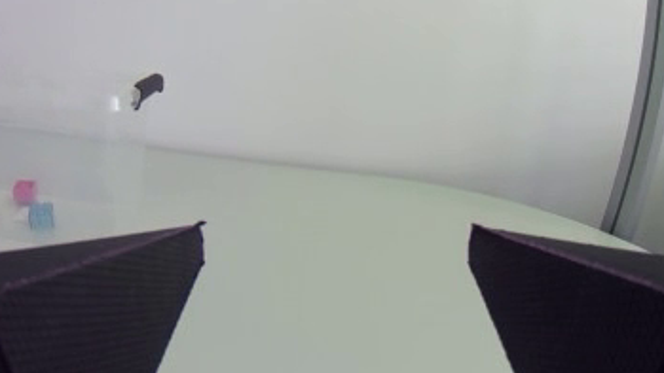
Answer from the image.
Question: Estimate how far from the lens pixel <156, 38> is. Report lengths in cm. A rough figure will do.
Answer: 73 cm

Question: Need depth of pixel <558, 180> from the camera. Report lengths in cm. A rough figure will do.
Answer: 85 cm

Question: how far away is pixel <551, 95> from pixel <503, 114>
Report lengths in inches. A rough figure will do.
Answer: 4 in

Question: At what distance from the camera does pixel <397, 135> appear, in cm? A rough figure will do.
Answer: 80 cm

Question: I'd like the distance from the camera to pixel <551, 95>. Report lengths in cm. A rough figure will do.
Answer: 78 cm

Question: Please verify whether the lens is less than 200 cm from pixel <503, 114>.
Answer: yes

